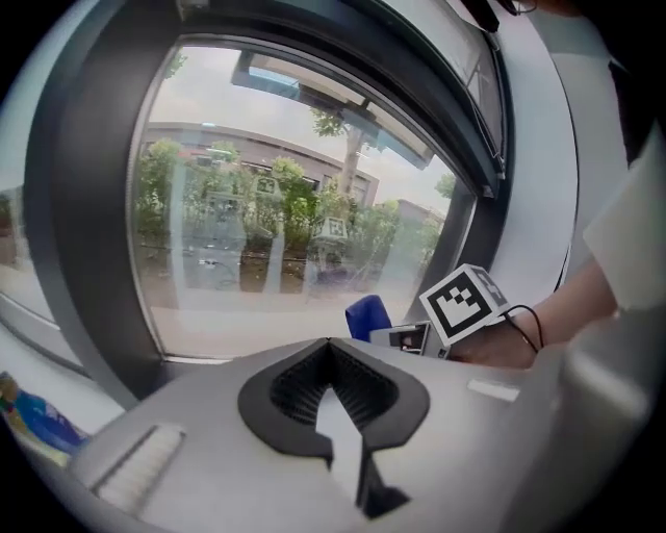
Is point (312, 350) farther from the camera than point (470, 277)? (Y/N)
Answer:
N
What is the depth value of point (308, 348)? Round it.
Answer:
Roughly 9 cm from the viewpoint.
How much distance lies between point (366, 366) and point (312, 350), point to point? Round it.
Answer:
~4 cm
